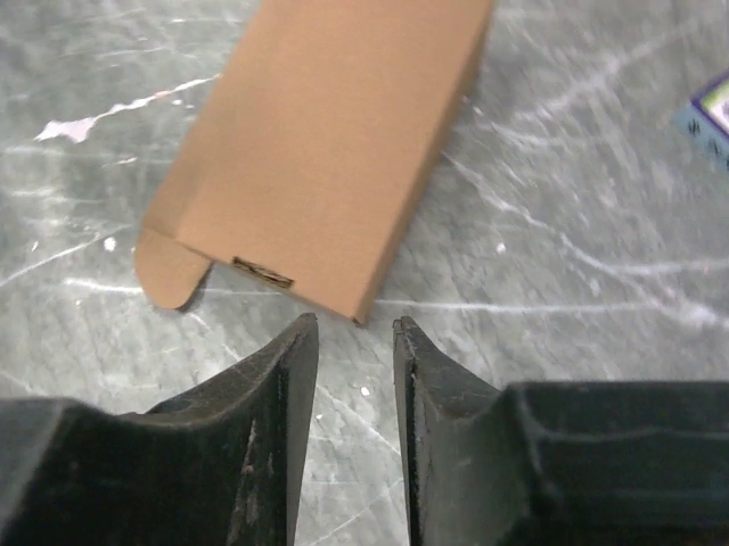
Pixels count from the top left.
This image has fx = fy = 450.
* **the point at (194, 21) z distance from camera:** 28.7 centimeters
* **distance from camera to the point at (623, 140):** 25.8 centimeters
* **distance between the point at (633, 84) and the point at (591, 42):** 3.6 centimeters
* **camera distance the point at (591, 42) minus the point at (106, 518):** 23.1 centimeters
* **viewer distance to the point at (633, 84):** 26.4 centimeters
